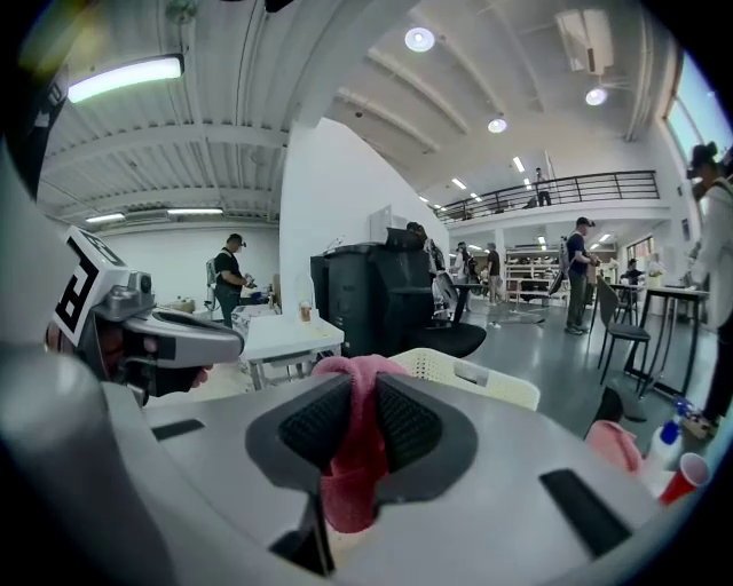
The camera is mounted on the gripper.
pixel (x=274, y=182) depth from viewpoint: 2.55 m
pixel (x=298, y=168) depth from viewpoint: 1.38 m
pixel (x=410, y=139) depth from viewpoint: 5.00 m
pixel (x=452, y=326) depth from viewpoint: 1.07 m
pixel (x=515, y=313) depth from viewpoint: 3.07 m
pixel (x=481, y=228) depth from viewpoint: 4.83 m
